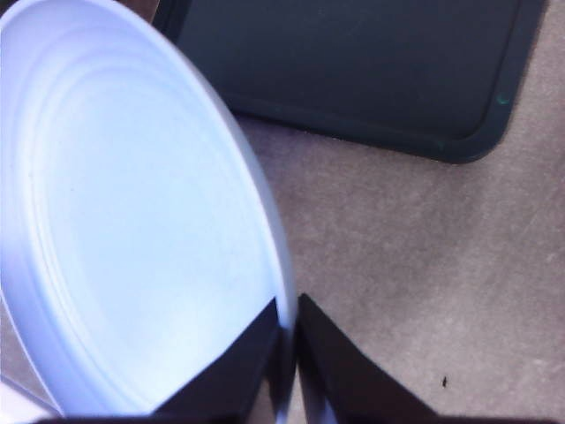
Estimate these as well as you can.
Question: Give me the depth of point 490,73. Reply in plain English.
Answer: Point 490,73 has a depth from the camera of 24.3 centimeters.

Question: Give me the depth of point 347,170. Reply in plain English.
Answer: Point 347,170 has a depth from the camera of 26.6 centimeters.

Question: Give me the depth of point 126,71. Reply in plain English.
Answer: Point 126,71 has a depth from the camera of 16.0 centimeters.

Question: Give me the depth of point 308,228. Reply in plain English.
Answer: Point 308,228 has a depth from the camera of 26.7 centimeters.

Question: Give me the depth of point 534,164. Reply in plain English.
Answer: Point 534,164 has a depth from the camera of 23.1 centimeters.

